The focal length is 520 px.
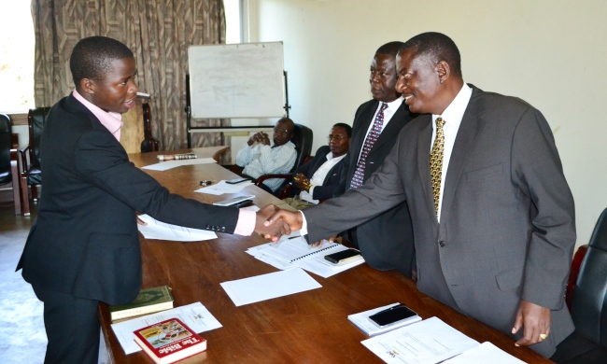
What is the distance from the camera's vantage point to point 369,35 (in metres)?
4.54

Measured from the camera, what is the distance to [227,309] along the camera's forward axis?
1627mm

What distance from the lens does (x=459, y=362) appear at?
129 cm

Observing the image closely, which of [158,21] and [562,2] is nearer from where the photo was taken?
[562,2]

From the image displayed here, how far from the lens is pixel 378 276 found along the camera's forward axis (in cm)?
188

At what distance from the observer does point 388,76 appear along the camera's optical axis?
2508 mm

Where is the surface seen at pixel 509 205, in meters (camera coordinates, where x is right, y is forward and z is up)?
(0.62, 1.58, -0.07)

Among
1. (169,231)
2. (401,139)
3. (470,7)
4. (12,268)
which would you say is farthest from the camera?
(12,268)

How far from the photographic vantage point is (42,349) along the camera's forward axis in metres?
3.06

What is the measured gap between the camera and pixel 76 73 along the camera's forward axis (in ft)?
5.72

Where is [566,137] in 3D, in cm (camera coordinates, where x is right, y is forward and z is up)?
(141, 280, 24)

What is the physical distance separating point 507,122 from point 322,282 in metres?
0.81

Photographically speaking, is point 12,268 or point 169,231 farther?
point 12,268

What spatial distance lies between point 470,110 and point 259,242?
1089 millimetres

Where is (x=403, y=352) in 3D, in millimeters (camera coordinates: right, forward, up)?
(261, 1359, -444)

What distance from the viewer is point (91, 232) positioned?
5.47 ft

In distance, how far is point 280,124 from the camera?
5.17 m

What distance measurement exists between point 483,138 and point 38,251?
150 cm

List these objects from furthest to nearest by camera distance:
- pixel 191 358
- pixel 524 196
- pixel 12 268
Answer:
pixel 12 268
pixel 524 196
pixel 191 358

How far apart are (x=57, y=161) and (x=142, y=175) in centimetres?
26

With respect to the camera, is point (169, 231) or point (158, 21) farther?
point (158, 21)

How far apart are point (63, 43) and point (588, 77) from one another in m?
5.93

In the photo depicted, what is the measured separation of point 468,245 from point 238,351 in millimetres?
767
